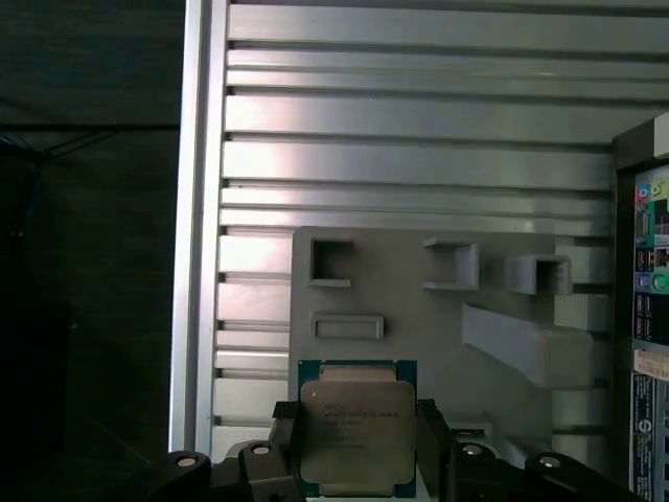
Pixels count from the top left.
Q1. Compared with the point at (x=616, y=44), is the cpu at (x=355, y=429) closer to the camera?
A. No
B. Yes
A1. B

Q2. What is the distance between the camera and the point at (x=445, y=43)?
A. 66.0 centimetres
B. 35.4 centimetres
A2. B

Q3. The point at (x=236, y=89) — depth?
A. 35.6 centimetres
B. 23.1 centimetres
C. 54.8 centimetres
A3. A

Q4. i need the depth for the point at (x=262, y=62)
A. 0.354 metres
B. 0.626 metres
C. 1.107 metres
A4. A

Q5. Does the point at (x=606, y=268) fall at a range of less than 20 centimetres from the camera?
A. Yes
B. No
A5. B

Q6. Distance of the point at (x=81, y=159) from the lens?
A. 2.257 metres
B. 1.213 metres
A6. B

